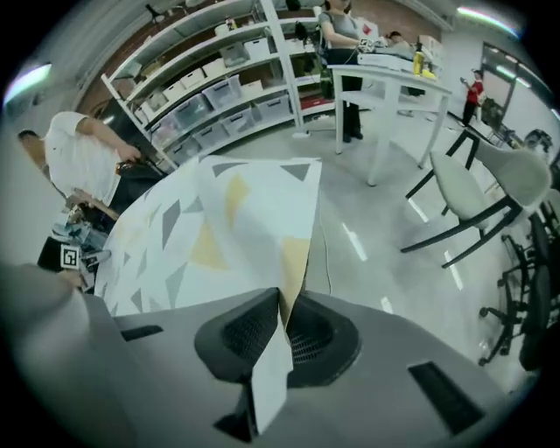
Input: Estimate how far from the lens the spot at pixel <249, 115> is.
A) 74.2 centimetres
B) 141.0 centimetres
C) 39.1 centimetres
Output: B
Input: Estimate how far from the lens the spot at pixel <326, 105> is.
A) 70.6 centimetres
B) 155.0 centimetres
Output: B
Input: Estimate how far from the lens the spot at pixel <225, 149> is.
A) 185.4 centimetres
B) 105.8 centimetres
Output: A
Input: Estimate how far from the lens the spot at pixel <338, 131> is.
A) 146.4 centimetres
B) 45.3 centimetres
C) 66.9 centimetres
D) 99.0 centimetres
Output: D
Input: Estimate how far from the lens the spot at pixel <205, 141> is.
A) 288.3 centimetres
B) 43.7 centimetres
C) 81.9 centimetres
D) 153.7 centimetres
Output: D
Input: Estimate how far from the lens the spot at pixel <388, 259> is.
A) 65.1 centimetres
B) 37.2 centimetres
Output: A
